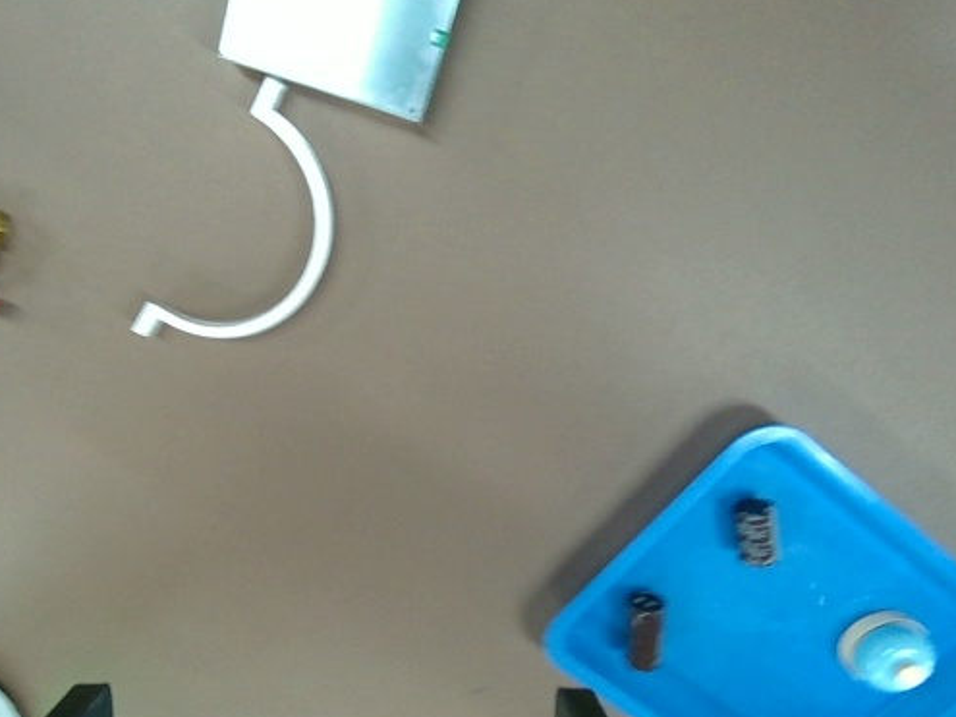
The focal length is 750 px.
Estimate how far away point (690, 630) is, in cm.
63.4
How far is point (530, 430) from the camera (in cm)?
57.9
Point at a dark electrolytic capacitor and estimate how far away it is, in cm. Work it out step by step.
Position in the image: (647, 605)
Endpoints: (646, 592), (646, 669)
Size in the image = 669 - 592 = 77 px
Real size ~ 6.6 cm
Depth = focal length * real size / size in the image = 750 * 6.6 / 77 = 64.3 cm
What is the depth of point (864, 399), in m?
0.56
